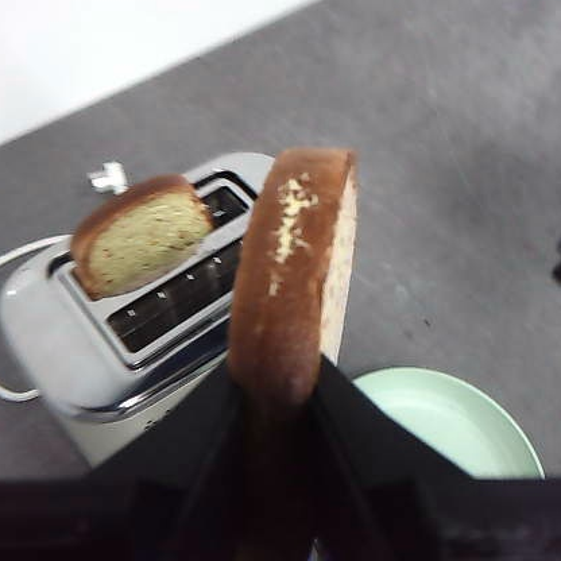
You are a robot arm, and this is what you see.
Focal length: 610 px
To keep a napkin apart from the toaster, which side of the photo, left or right, should it be placed on?
Answer:
Right
If the toaster had to be moved to sit on the centre marker, should it go left or right?
Answer:
Right
Turning the camera which way, left or right, would fail to move the mint-green plate at column 443, row 409 toward the centre of the frame?
Answer:
Left
